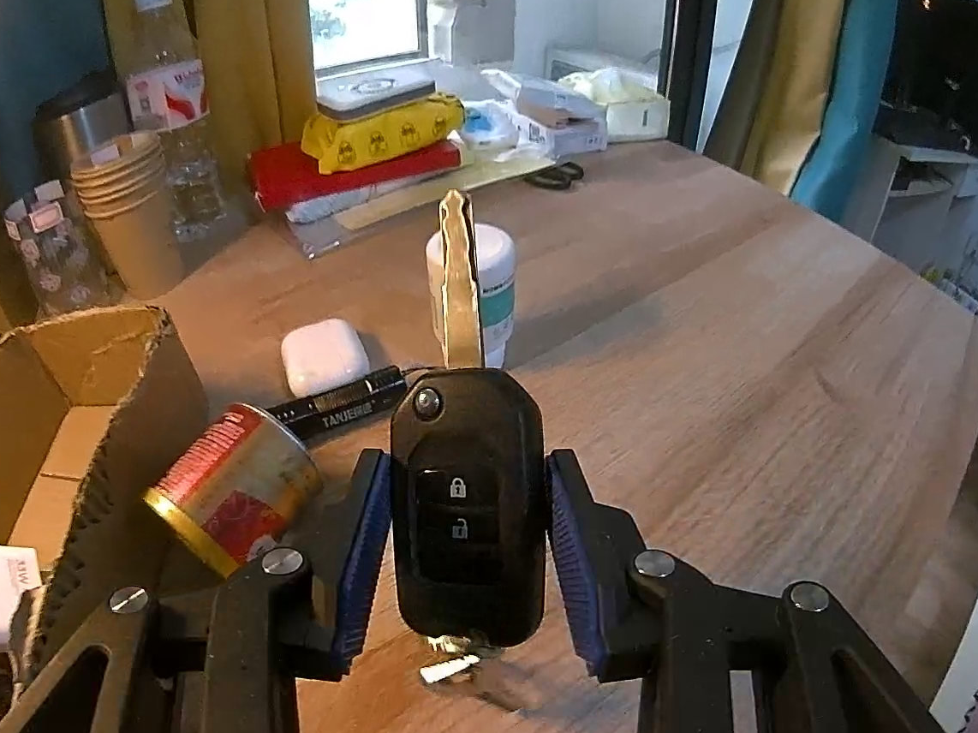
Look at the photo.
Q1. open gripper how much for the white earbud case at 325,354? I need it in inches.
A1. 1.8 in

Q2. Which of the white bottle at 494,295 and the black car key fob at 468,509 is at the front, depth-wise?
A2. the black car key fob

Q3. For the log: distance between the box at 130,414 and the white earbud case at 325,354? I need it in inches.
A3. 4.6 in

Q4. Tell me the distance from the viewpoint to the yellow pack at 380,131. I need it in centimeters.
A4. 41.7 cm

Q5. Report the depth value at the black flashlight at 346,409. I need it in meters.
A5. 0.257 m

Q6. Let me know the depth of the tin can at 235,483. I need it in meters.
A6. 0.178 m

